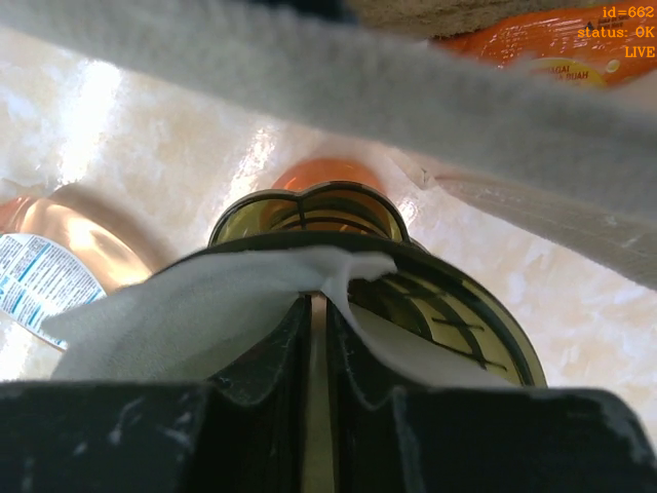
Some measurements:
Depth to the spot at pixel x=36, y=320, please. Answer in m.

Roughly 0.256 metres from the viewpoint.

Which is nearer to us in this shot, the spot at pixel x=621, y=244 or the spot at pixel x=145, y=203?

The spot at pixel x=621, y=244 is the nearer one.

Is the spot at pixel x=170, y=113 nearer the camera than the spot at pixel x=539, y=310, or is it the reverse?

The spot at pixel x=170, y=113 sits closer.

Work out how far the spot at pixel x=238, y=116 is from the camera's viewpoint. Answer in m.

I'd say 0.262 metres.

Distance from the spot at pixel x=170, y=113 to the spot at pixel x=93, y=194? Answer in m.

Around 0.081 metres.

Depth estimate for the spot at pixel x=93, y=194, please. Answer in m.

Somewhere near 0.279 metres.

